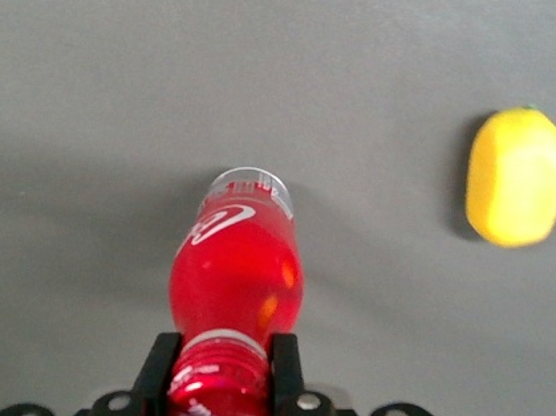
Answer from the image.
I'd like the distance from the camera to pixel (215, 57).
Answer:
12.2 in
The yellow lemon at pixel (516, 175) and pixel (182, 141): distance?
Answer:
7.8 in
If you stretched a string from the coke bottle at pixel (230, 281) straight to pixel (114, 227), how long would it be?
Answer:
7.7 in
Quick one: depth of pixel (114, 227)?
Answer:
13.3 in
ok so the coke bottle at pixel (230, 281) and the yellow lemon at pixel (516, 175), which one is further away from the camera in this shot
Answer:
the yellow lemon
I want to know how far pixel (239, 82) is from the camera.
Answer:
12.4 in
